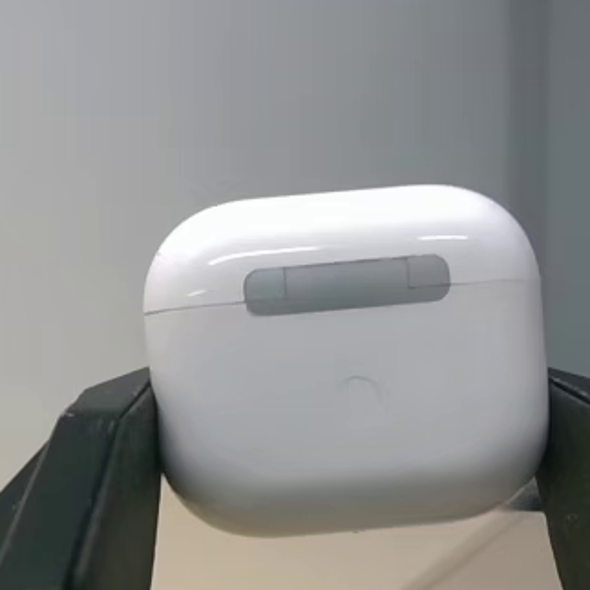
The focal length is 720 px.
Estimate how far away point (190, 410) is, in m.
0.09
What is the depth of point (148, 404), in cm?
9.1
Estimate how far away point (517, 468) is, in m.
0.09
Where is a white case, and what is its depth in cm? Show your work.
Pixel: (346, 338)
Edges: (153, 376), (541, 344)
Size in the image = sqrt((541 - 153)^2 + (376 - 344)^2) = 389 px
Physical size: about 4.8 cm
Distance = focal length * physical size / size in the image = 720 * 4.8 / 389 = 8.9 cm
